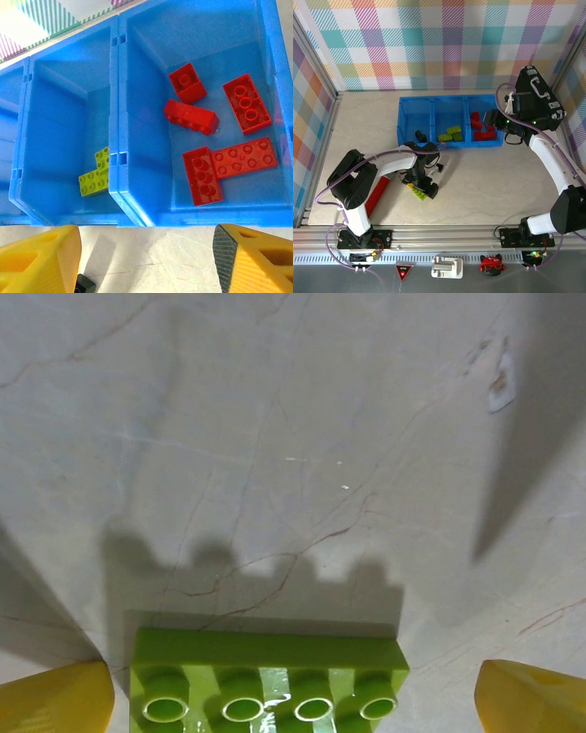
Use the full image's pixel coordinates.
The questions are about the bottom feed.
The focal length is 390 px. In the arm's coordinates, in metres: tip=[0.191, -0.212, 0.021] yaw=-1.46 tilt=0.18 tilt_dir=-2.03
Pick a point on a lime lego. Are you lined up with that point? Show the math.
Lime lego: pixel (265, 689)
Where the gripper would land: (293, 683)
Offset right in the picture ≈ -0.007 m
Offset up in the picture ≈ 0.002 m
Picture right, in the arm's axes = (cos(yaw), sin(yaw)) = (cos(-1.46), sin(-1.46)) = (0.111, -0.994)
Picture up, in the arm's axes = (-sin(yaw), cos(yaw)) = (0.994, 0.111)
Move = offset right * picture right + offset up * picture up = -0.007 * (0.111, -0.994) + 0.002 * (0.994, 0.111) = (0.001, 0.007) m
Target = tip + move = (0.191, -0.212) + (0.001, 0.007) = (0.192, -0.205) m
Length of the move = sqrt(0.001^2 + 0.007^2) = 0.007 m
Lined up (within 0.02 m)? 0.007 < 0.02, so yes
